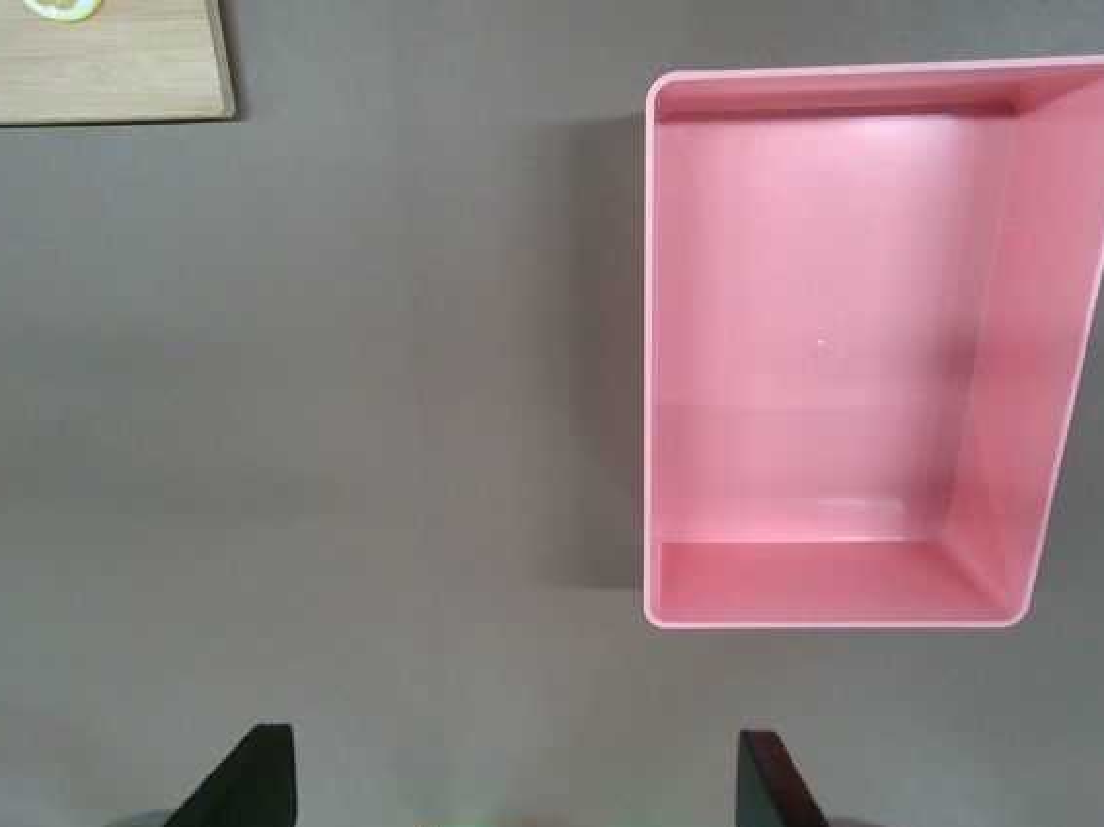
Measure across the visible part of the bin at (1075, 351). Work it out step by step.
True size ~ 25.5 cm
Edge pixels: (645, 342), (1085, 342)
Size in the image = 1085 - 645 = 440 px
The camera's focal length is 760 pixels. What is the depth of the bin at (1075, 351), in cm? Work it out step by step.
Distance from the camera = focal length * true size / size in the image = 760 * 25.5 / 440 = 44.0 cm
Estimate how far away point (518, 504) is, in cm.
56.8
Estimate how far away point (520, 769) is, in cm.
66.2
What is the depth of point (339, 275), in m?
0.511
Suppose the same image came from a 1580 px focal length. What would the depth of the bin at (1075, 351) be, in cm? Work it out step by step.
Distance from the camera = focal length * true size / size in the image = 1580 * 25.5 / 440 = 91.6 cm
